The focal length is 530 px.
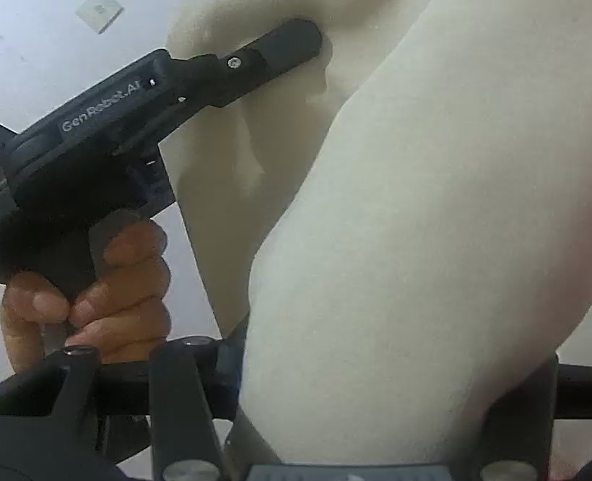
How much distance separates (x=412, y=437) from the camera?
0.251 feet

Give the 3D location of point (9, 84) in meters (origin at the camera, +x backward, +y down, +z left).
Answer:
(-1.063, -0.334, 0.653)

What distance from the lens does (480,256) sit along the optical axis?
7.8cm

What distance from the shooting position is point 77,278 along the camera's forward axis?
0.809ft

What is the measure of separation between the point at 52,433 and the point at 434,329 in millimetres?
57

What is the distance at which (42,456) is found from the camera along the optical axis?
2.36 inches

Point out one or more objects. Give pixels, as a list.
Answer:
- garment [471, 151]

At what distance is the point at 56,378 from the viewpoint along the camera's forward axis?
0.09 metres

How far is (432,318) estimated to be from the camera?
0.08 metres

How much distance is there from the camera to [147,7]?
43.09 inches

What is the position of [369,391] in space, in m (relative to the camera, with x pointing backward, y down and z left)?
(-0.080, 0.023, -0.011)

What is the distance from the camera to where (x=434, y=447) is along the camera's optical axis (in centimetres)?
7.6

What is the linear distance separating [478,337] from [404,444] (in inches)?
0.77
